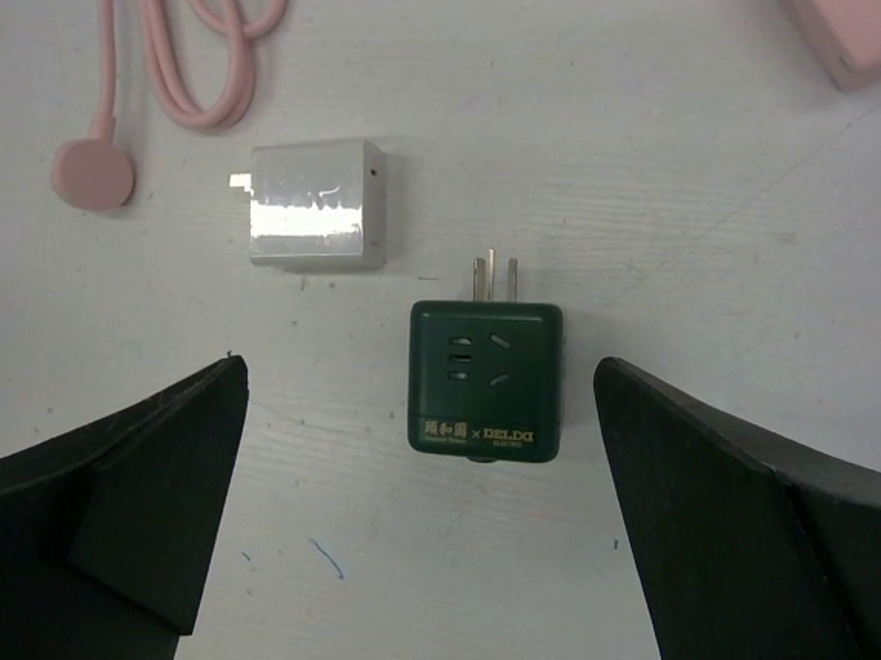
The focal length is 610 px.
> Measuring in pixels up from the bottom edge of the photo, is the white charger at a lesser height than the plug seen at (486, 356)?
no
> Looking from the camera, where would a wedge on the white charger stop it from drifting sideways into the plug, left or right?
right
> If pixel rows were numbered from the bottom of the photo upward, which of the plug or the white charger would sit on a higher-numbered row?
the white charger
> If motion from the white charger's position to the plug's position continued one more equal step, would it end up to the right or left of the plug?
right
